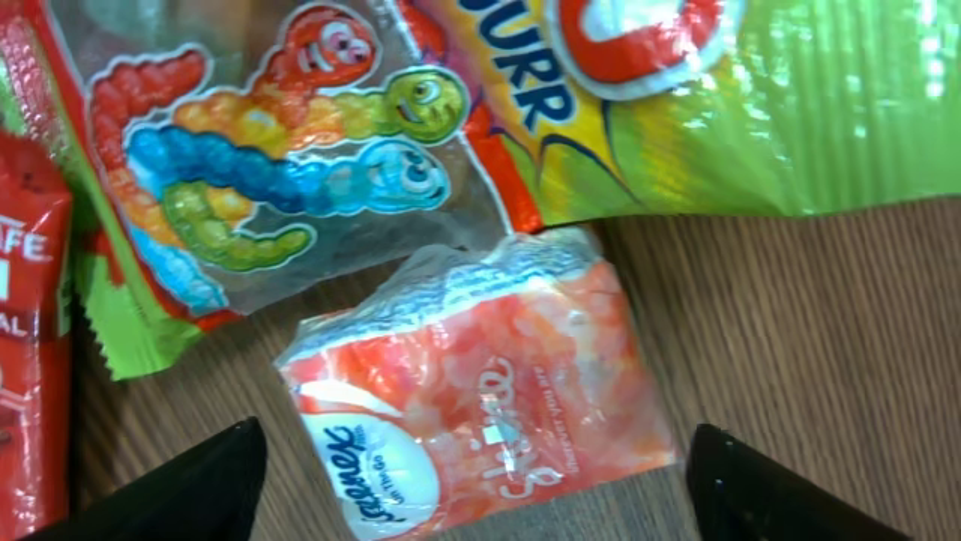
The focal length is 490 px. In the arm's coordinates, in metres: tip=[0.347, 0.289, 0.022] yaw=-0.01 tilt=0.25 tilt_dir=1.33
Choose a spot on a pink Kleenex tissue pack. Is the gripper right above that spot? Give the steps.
Pink Kleenex tissue pack: pixel (481, 392)
Going straight down, the gripper lands at: (475, 447)
Error right in the image ≈ 0.001 m
Error up in the image ≈ 0.012 m
Image right, in the arm's axes = (cos(yaw), sin(yaw)) = (cos(-0.01), sin(-0.01)) = (1.000, -0.010)
Image up, in the arm's axes = (-sin(yaw), cos(yaw)) = (0.010, 1.000)
Move = error right × image right + error up × image up = 0.001 × (1.000, -0.010) + 0.012 × (0.010, 1.000) = (0.001, 0.012) m
New position = tip + move = (0.347, 0.289) + (0.001, 0.012) = (0.348, 0.301) m
Distance to move = √(0.001² + 0.012²) = 0.012 m
Lined up (within 0.02 m)? 0.012 < 0.02, so yes
